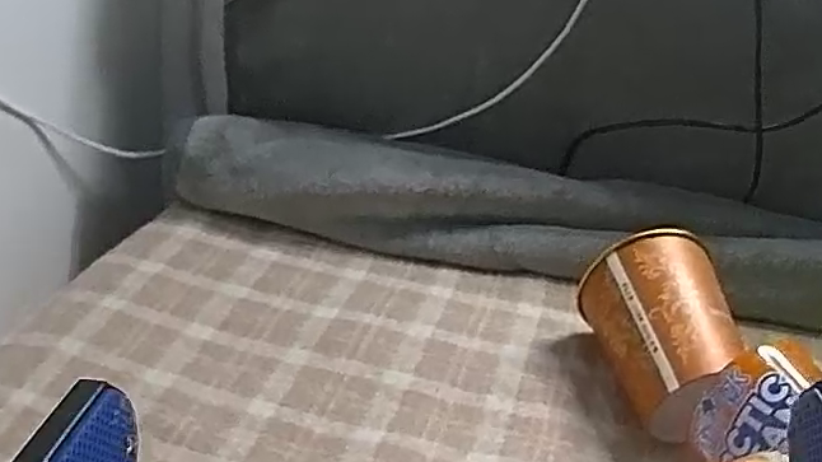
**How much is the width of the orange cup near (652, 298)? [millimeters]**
59 mm

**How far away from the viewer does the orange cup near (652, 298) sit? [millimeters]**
337 mm

